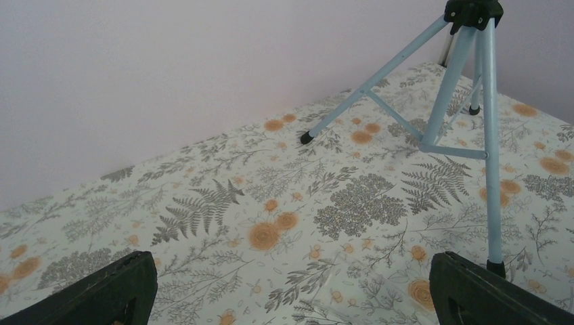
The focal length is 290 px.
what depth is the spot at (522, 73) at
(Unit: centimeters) 66.6 cm
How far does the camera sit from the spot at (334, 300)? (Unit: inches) 13.9 in
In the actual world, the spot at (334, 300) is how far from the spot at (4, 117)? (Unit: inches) 20.1 in
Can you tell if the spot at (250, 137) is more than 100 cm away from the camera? no
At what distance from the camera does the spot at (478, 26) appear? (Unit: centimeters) 32.8 cm
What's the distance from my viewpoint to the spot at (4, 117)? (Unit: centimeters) 40.6 cm
